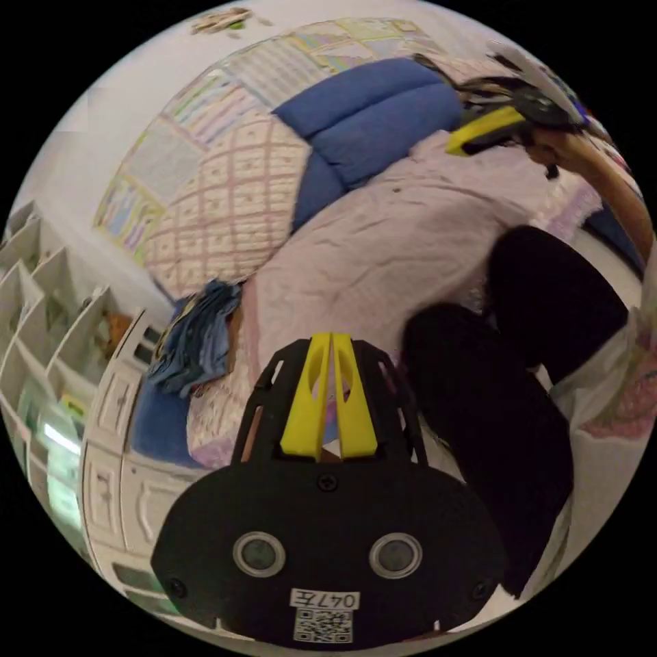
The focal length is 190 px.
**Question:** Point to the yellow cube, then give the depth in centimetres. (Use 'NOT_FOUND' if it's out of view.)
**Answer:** NOT_FOUND

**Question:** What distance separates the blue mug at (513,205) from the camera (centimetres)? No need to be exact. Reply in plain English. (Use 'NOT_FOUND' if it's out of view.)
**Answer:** NOT_FOUND

